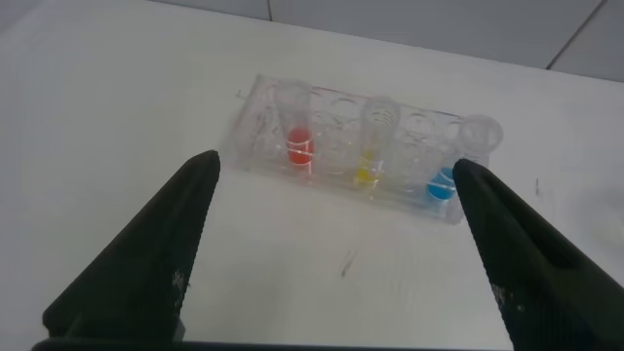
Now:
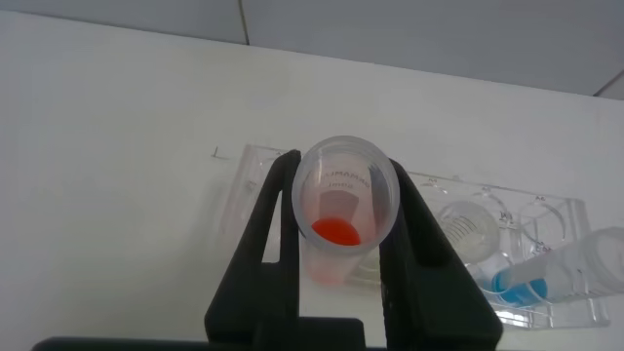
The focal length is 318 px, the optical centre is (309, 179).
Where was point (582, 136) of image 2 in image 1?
[528, 98]
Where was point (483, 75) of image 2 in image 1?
[453, 48]
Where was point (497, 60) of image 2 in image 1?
[463, 35]
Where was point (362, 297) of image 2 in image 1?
[332, 195]
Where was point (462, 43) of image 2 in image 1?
[433, 20]
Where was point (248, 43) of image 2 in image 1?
[271, 19]
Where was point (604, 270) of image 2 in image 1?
[468, 140]
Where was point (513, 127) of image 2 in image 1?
[472, 88]
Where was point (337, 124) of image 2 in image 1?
[330, 79]
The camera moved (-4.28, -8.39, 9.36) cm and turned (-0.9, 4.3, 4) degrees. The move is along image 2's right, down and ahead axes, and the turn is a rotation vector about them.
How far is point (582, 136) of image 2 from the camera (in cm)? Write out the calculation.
Match in image 1: (528, 98)
Lens distortion: small
Without the rotation = (528, 98) rotated by (0.9, -4.3, -4) degrees = (489, 83)
Parallax in x = 489 - 582 = -93 px
Pixels from centre = 489 - 309 = 180 px
Depth = (focal length * move right - pixels from centre * move ahead) / parallax = (318 * (-4.28) - 180 * 9.36) / (-93) = (-1361.04 - 1684.8) / (-93) = -3045.84 / (-93) = 32.8 cm
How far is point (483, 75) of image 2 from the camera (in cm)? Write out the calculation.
Match in image 1: (453, 48)
Lens distortion: small
Without the rotation = (453, 48) rotated by (0.9, -4.3, -4) degrees = (417, 37)
Parallax in x = 417 - 483 = -66 px
Pixels from centre = 417 - 309 = 108 px
Depth = (focal length * move right - pixels from centre * move ahead) / parallax = (318 * (-4.28) - 108 * 9.36) / (-66) = (-1361.04 - 1010.88) / (-66) = -2371.92 / (-66) = 35.9 cm
